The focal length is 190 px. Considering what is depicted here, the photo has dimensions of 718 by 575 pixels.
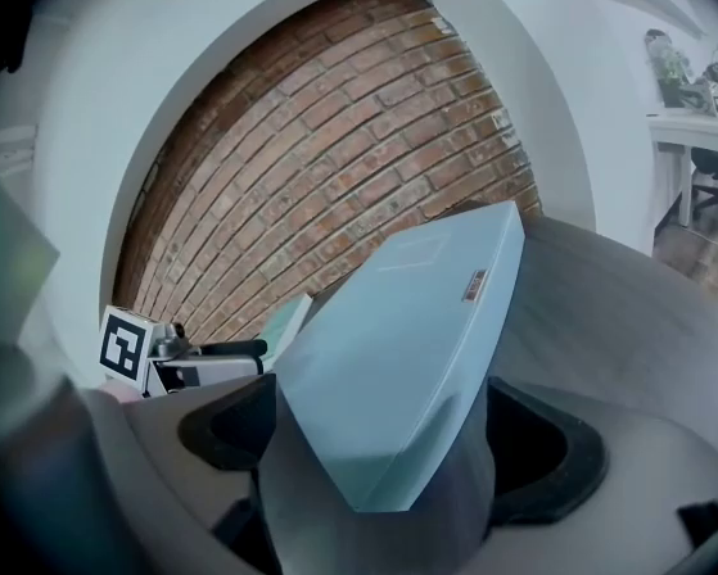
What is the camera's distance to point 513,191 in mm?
410

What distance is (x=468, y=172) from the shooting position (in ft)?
1.332

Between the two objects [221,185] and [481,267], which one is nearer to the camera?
[481,267]

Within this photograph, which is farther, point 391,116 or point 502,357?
point 391,116

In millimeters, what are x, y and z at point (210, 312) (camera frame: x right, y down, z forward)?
(-566, 94, 653)

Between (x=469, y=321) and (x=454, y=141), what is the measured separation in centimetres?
48.4

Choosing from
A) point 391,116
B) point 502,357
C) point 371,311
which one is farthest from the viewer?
point 391,116

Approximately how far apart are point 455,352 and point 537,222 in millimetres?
258

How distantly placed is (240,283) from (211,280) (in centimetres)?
12.1

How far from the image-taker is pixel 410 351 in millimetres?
135

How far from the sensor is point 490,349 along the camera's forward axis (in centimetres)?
13.2

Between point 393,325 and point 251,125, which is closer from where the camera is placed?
point 393,325

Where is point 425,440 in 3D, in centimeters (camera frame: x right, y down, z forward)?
(3.6, 8.8, 9.0)

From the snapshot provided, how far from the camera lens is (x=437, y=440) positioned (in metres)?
0.096

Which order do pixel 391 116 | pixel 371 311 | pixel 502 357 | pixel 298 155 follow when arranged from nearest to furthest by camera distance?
pixel 502 357 → pixel 371 311 → pixel 391 116 → pixel 298 155

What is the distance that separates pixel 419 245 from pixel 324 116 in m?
0.412

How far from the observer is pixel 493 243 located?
15.2 cm

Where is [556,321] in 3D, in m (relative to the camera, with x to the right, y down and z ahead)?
(0.162, 0.029, 0.113)

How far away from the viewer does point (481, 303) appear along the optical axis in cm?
12.6

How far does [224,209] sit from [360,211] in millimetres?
389

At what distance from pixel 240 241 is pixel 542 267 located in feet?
2.187

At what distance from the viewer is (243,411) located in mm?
71

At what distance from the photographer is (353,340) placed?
17.7 centimetres
